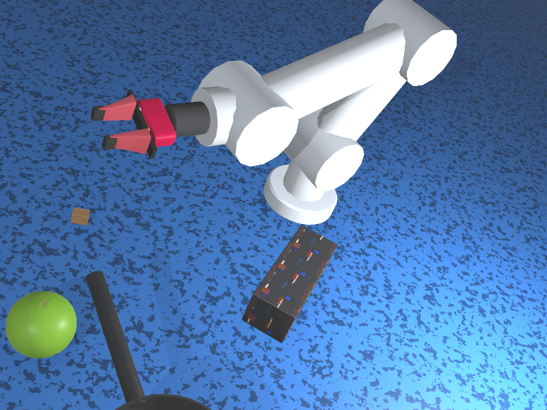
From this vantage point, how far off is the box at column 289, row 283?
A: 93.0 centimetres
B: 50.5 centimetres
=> A
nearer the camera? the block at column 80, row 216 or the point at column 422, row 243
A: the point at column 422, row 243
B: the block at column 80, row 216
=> B
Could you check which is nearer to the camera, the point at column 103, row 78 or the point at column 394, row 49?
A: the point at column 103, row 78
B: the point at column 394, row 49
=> B
